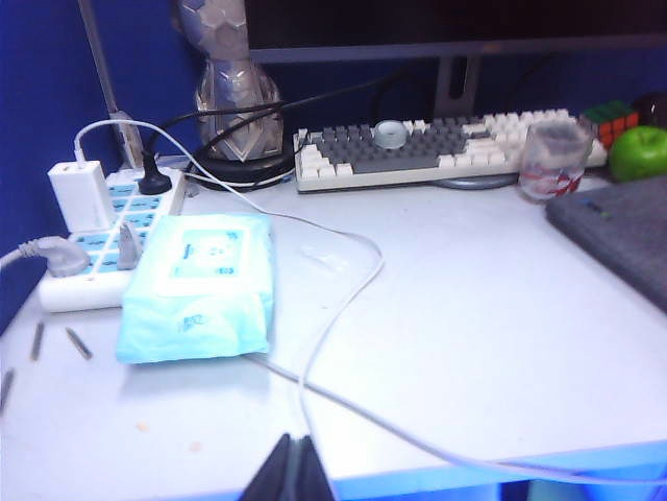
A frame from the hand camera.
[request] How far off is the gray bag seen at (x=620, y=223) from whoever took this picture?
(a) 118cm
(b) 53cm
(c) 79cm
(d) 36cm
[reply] (b) 53cm
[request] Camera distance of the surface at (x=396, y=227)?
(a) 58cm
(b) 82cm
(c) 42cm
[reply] (a) 58cm
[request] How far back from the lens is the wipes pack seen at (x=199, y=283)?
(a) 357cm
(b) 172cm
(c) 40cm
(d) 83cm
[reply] (c) 40cm
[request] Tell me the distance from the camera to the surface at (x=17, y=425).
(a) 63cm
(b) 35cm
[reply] (b) 35cm
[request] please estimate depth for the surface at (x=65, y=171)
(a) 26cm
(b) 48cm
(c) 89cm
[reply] (b) 48cm
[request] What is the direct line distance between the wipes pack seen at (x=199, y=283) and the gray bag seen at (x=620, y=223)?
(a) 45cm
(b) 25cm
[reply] (a) 45cm
